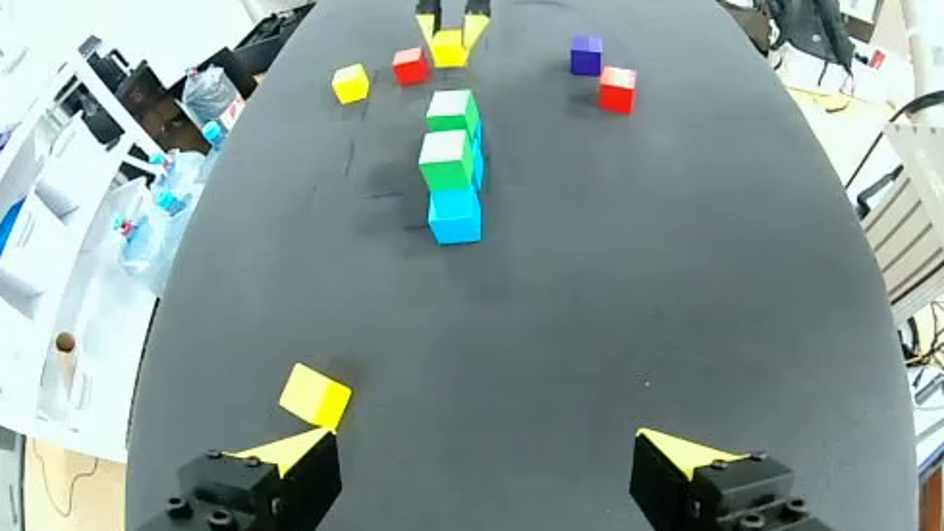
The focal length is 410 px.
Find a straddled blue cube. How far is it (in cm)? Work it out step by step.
Pixel: (454, 211)
Endpoints: (452, 189), (457, 241)
Apparent span = √((457 - 452)² + (241 - 189)²) = 52 px
True span ≈ 3.6 cm
Depth = focal length × true span / apparent span = 410 × 3.6 / 52 = 28.4 cm
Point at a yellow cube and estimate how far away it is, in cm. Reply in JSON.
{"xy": [317, 398], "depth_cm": 22.4}
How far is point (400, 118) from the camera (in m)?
0.371
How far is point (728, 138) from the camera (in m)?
0.296
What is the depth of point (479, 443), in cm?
22.7
